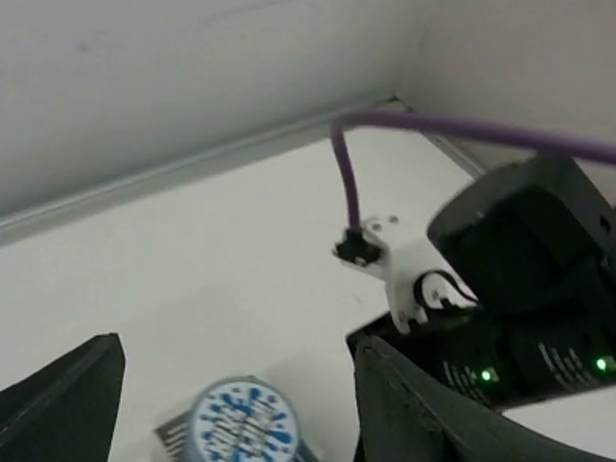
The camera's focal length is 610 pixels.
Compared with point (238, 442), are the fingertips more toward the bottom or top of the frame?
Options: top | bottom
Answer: top
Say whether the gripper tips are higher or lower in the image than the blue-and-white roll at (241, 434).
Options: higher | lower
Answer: higher
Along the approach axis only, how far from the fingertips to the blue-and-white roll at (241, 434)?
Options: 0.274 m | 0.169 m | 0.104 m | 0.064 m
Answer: 0.064 m
